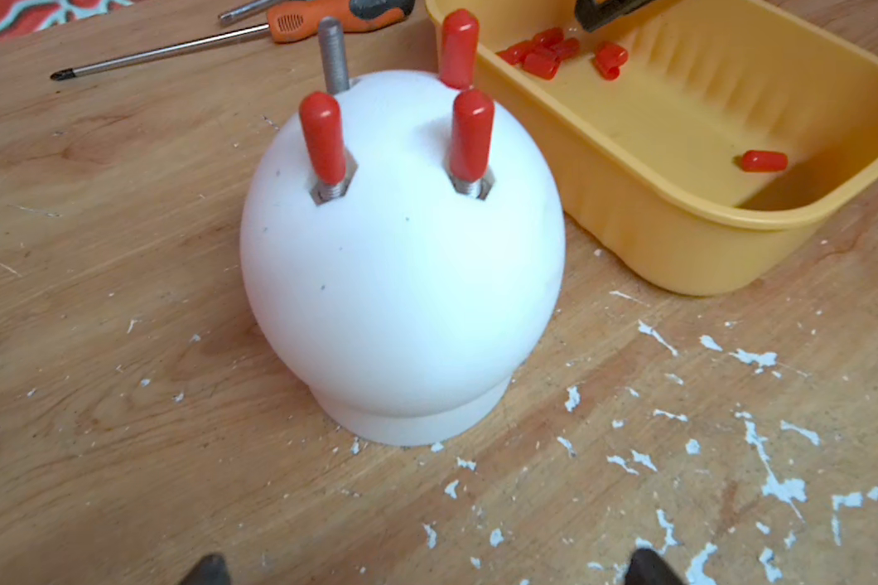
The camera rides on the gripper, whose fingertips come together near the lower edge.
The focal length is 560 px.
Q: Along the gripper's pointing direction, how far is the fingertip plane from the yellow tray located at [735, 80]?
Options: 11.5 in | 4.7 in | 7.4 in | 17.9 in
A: 11.5 in
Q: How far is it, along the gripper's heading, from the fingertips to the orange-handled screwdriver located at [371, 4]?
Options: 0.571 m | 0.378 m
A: 0.378 m
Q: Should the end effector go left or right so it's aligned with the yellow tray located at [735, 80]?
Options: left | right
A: right
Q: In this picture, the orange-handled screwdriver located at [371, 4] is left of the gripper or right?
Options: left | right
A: left
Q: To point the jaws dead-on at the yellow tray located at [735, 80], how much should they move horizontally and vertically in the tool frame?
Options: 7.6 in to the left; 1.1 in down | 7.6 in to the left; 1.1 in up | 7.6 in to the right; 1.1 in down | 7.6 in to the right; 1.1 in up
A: 7.6 in to the right; 1.1 in up
